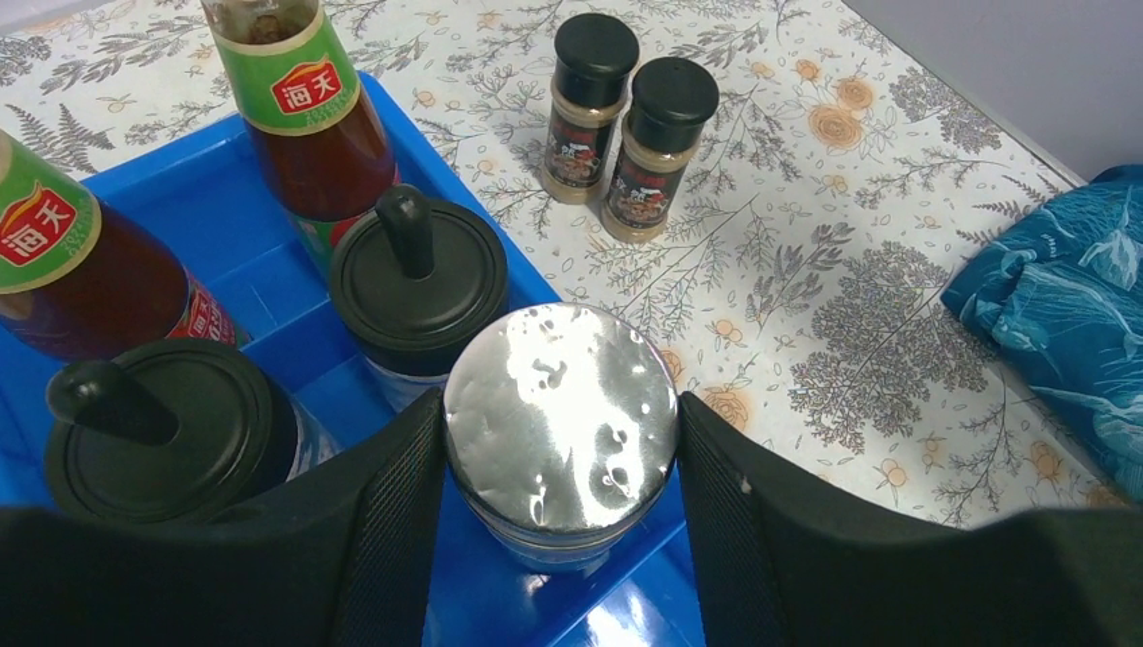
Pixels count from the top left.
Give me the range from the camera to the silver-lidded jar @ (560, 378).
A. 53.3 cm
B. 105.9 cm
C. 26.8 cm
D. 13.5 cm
D
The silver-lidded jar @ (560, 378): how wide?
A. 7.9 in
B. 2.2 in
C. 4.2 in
B
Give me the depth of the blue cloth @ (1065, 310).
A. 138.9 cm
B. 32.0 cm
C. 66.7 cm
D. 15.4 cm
B
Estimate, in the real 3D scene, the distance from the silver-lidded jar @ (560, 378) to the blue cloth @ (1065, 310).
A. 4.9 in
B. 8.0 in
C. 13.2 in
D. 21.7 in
C
